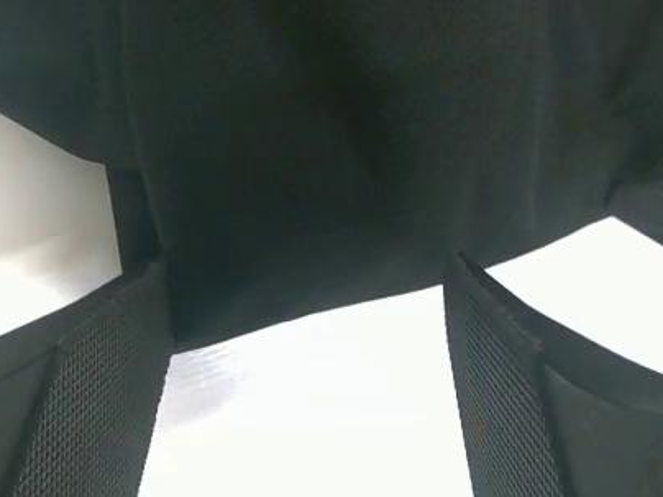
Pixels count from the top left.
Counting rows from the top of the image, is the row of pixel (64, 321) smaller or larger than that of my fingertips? larger
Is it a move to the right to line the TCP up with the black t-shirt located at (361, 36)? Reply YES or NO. YES
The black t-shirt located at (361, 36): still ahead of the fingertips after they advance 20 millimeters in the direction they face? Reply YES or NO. YES
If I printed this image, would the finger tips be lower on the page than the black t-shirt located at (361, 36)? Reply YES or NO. YES
